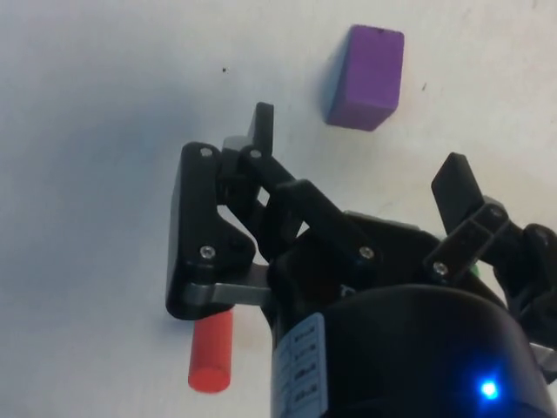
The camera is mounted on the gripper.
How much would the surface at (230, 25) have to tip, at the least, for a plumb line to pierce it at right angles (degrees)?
0
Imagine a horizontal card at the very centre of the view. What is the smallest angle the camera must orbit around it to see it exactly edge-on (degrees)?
55
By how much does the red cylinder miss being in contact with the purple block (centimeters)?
16.7
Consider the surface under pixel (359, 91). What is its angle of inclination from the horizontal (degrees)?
41
